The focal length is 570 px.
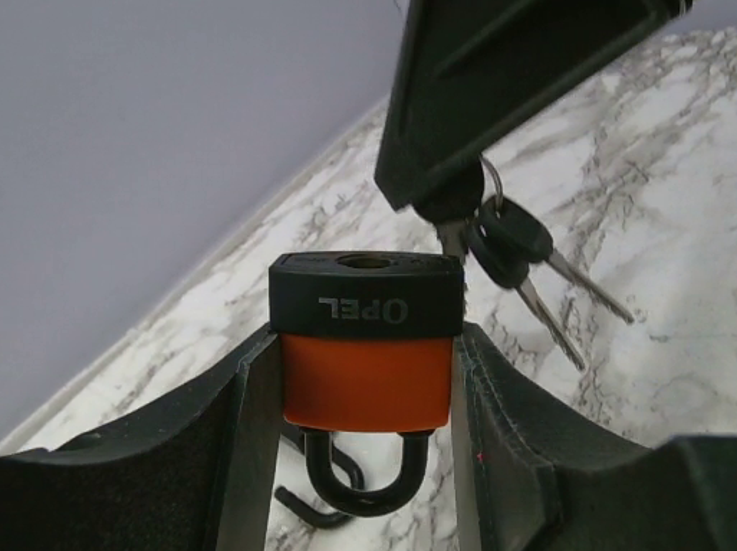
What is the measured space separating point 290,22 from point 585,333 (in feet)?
1.81

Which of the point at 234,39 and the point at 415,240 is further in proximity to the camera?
the point at 234,39

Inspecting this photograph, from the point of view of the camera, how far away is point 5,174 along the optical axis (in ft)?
1.68

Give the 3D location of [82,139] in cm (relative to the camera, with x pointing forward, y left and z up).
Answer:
(55.2, 27.6, 13.1)

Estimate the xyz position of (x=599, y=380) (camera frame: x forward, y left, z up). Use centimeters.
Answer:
(30.2, -12.6, -5.8)

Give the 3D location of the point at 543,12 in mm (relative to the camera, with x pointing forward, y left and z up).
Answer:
(137, -44, 66)

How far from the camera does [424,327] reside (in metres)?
0.13

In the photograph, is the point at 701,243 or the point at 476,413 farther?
the point at 701,243

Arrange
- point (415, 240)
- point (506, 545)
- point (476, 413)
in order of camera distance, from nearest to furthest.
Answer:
point (506, 545)
point (476, 413)
point (415, 240)

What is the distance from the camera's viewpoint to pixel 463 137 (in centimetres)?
14.8

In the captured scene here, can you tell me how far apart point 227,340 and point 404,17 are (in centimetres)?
57.3

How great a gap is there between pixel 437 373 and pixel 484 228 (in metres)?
0.04

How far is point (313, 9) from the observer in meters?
0.71

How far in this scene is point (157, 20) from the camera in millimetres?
582

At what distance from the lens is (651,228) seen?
0.37 metres

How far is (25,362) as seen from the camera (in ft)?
1.80

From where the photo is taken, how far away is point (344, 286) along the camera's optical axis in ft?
0.41

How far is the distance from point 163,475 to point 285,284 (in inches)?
2.60

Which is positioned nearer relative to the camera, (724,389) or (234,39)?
(724,389)

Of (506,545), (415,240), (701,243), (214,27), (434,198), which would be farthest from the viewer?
(214,27)

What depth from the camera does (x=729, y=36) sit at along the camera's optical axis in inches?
20.21

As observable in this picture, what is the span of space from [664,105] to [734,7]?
17.1cm

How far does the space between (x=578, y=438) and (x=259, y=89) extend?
2.199 feet
